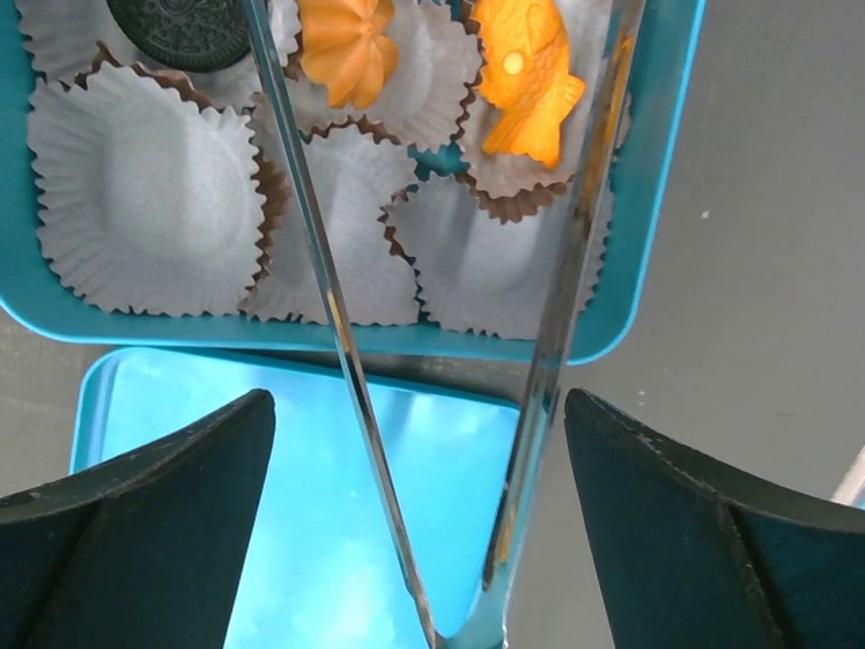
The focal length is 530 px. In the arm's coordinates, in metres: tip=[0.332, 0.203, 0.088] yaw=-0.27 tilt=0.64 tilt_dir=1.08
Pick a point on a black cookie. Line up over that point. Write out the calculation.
Black cookie: pixel (187, 34)
Spot straight below the gripper: (392, 335)
Offset right in the picture: about -0.065 m
Offset up in the picture: about 0.102 m
Picture right, in the arm's axes = (cos(yaw), sin(yaw)) = (cos(-0.27), sin(-0.27)) = (0.964, -0.267)
Picture up, in the arm's axes = (-sin(yaw), cos(yaw)) = (0.267, 0.964)
Move = offset right * picture right + offset up * picture up = -0.065 * (0.964, -0.267) + 0.102 * (0.267, 0.964) = (-0.035, 0.116) m
Goal = tip + move = (0.332, 0.203) + (-0.035, 0.116) = (0.297, 0.319) m
Distance to move = sqrt((-0.035)^2 + 0.116^2) = 0.121 m
Lined up already (within 0.02 m)? 0.121 >= 0.02, so no
